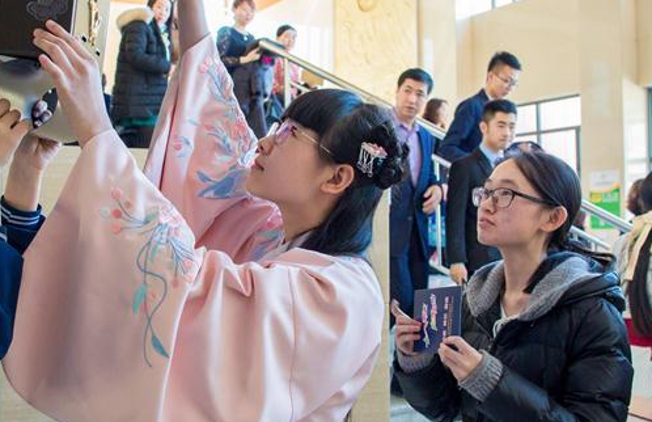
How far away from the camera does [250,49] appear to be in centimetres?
605

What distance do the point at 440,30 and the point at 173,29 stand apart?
8.76 meters

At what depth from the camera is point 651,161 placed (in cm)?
1054

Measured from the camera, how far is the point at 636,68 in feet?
34.8

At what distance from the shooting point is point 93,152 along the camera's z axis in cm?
106

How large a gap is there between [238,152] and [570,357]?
0.91m

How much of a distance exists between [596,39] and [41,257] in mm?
10817

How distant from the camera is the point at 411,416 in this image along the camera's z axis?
434 cm

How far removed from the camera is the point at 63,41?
102 cm

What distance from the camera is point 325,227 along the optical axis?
4.41 feet

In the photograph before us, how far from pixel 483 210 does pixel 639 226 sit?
5.93 ft

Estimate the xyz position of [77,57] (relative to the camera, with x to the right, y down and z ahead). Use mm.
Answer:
(-327, -203, 1031)

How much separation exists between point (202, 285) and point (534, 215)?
118cm

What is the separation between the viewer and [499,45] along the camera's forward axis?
12645 mm

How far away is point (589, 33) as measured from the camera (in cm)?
1092

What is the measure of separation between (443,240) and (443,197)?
1.01ft

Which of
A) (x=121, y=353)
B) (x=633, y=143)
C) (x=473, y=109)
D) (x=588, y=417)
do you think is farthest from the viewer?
(x=633, y=143)

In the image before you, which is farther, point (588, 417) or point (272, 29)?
point (272, 29)

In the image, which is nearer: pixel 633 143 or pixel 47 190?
pixel 47 190

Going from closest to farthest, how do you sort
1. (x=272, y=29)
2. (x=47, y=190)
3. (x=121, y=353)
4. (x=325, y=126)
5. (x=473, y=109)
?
(x=121, y=353) < (x=325, y=126) < (x=47, y=190) < (x=473, y=109) < (x=272, y=29)

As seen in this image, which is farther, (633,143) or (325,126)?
(633,143)

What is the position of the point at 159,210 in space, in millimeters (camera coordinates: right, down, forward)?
(-226, -1, 1057)

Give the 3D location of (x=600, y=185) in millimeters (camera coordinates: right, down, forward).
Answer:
(3608, -334, 10614)
